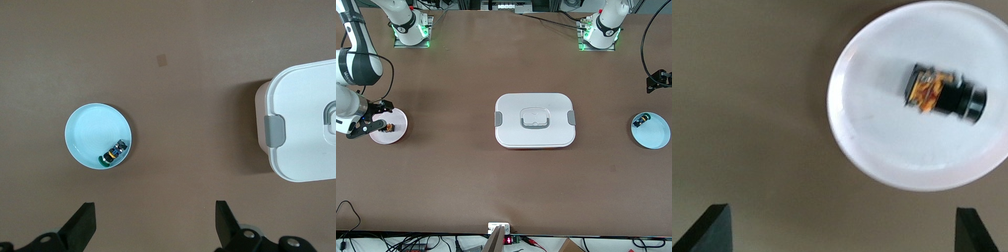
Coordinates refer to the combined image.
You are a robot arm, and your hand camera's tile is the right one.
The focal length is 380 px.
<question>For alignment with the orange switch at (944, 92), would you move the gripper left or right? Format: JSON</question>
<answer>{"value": "right"}</answer>
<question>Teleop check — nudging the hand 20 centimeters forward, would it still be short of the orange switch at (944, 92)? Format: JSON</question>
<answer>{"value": false}</answer>
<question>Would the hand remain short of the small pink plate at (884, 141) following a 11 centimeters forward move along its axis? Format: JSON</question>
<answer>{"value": true}</answer>
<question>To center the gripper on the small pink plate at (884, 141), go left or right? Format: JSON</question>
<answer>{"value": "right"}</answer>
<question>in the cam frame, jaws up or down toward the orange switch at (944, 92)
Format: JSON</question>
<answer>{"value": "up"}</answer>
